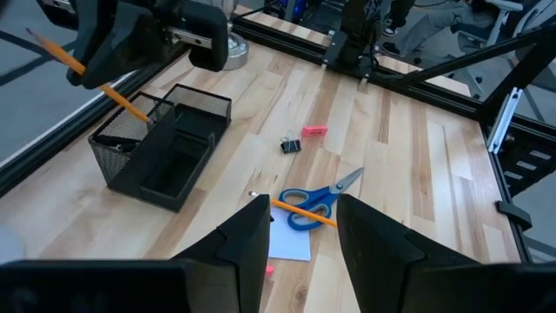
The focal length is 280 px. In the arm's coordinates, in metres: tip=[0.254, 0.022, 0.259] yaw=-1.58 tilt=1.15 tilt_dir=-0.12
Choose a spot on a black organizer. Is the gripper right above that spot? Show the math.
Black organizer: pixel (153, 156)
Going straight down, the gripper lands: below the picture
Offset right in the picture ≈ -0.138 m
Offset up in the picture ≈ 0.209 m
Picture right, in the arm's axes = (cos(yaw), sin(yaw)) = (cos(-1.58), sin(-1.58)) = (-0.009, -1.000)
Picture up, in the arm's axes = (-sin(yaw), cos(yaw)) = (1.000, -0.009)
Move = offset right · picture right + offset up · picture up = -0.138 · (-0.009, -1.000) + 0.209 · (1.000, -0.009) = (0.210, 0.136) m
Goal = tip + move = (0.254, 0.022) + (0.210, 0.136) = (0.464, 0.158) m
Length of the move = √(0.210² + 0.136²) = 0.250 m
Lined up (within 0.02 m)? 0.250 ≥ 0.02, so no
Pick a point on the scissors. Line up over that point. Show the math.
Scissors: pixel (319, 198)
Going straight down, the gripper lands: below the picture
Offset right in the picture ≈ 0.109 m
Offset up in the picture ≈ 0.204 m
Picture right, in the arm's axes = (cos(yaw), sin(yaw)) = (cos(-1.58), sin(-1.58)) = (-0.009, -1.000)
Picture up, in the arm's axes = (-sin(yaw), cos(yaw)) = (1.000, -0.009)
Move = offset right · picture right + offset up · picture up = 0.109 · (-0.009, -1.000) + 0.204 · (1.000, -0.009) = (0.203, -0.111) m
Goal = tip + move = (0.254, 0.022) + (0.203, -0.111) = (0.457, -0.089) m
Length of the move = √(0.203² + (-0.111)²) = 0.231 m
Already lined up (within 0.02 m)? 0.231 ≥ 0.02, so no
